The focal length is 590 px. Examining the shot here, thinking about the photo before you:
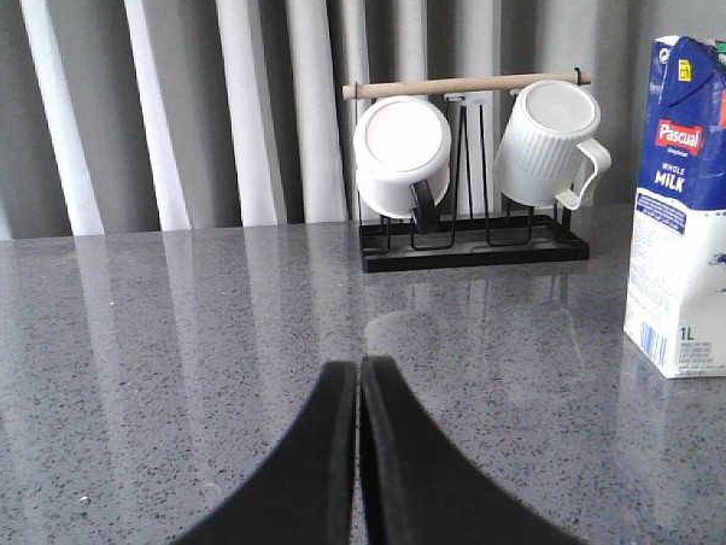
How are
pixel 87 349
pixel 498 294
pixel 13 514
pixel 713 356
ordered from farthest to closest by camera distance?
pixel 498 294
pixel 87 349
pixel 713 356
pixel 13 514

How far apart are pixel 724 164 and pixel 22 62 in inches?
30.54

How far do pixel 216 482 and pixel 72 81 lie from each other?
59.1 cm

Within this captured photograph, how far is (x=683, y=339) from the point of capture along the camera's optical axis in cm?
36.3

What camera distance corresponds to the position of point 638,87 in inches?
30.12

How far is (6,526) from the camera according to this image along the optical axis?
29.2 cm

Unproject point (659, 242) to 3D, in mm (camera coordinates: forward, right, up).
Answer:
(376, 187, 19)

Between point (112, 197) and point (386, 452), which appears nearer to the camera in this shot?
point (386, 452)

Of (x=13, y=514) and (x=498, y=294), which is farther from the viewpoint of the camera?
(x=498, y=294)

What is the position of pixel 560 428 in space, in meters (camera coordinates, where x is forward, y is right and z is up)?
(0.334, 0.109, -0.086)

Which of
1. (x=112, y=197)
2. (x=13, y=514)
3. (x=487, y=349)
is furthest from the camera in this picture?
(x=112, y=197)

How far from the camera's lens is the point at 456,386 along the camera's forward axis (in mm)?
379

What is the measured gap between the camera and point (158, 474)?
0.319 metres

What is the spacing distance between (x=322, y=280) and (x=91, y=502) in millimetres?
306

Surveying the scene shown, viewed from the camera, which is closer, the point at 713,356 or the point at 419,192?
the point at 713,356

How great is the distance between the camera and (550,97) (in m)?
0.536

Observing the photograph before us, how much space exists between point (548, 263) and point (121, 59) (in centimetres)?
57.3

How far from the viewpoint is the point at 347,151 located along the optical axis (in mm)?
750

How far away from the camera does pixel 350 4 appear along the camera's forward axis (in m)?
0.681

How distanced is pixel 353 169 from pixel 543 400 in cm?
46.3

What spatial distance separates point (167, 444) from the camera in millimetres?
343

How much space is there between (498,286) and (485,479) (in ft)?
1.539

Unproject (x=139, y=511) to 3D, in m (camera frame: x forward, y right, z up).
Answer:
(0.295, -0.108, -0.115)
